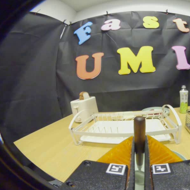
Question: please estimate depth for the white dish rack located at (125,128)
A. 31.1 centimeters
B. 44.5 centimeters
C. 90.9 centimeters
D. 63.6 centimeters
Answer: B

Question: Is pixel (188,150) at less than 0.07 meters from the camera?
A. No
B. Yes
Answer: A

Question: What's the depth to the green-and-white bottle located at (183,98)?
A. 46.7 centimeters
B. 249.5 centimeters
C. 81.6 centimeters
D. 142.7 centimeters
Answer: A

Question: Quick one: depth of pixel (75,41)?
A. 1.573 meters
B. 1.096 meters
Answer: B

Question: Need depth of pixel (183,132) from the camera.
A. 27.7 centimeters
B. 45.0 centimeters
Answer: A

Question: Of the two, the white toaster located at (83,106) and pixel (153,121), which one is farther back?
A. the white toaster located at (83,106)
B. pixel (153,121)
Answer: A

